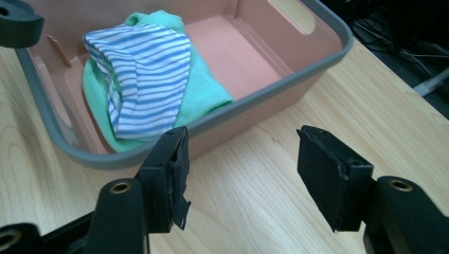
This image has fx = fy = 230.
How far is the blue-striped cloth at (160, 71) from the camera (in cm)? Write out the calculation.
Real size ≈ 8.4 cm
Opposite edges: (109, 89), (189, 62)
Size in the image = √((189 − 109)² + (89 − 62)²) = 84 px
Depth = focal length × real size / size in the image = 230 × 8.4 / 84 = 23.0 cm
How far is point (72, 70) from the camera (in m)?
0.25
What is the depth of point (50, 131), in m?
0.13
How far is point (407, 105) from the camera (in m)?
0.32
